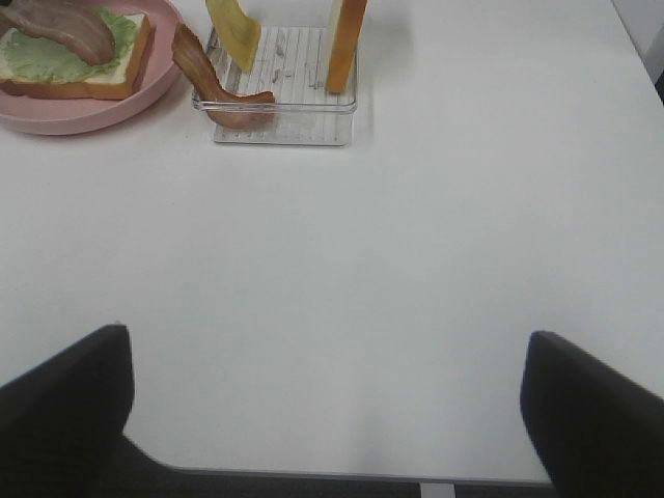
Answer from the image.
If this picture were projected onto a screen, which side would the plate at (39, 116) be on for the audience in front: right or left?

Left

Would moving the gripper right in the camera's view bring it closer to the yellow cheese slice at (239, 31)?

No

